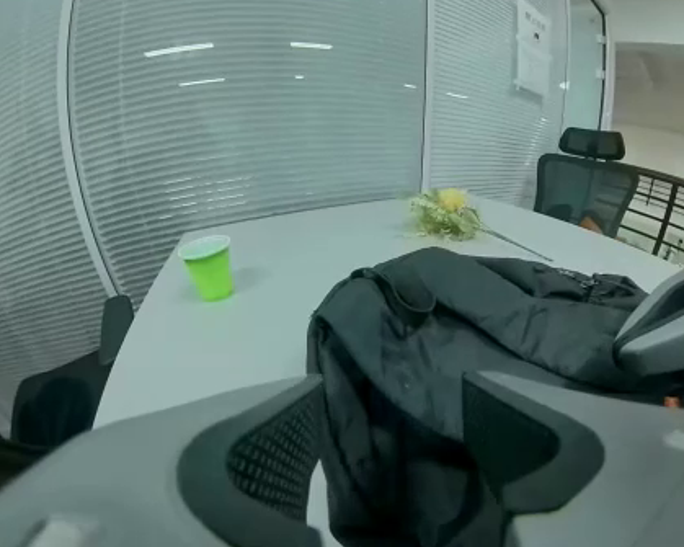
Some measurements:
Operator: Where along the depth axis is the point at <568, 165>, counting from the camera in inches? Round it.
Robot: 33in
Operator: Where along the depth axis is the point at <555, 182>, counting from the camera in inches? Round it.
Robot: 36in
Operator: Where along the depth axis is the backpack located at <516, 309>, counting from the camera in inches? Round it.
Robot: 8in
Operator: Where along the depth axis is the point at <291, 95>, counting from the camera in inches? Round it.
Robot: 24in
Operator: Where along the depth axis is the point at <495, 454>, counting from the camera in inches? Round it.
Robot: 2in
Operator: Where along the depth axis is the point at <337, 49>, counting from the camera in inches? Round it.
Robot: 23in
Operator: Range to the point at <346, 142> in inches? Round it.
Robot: 28in
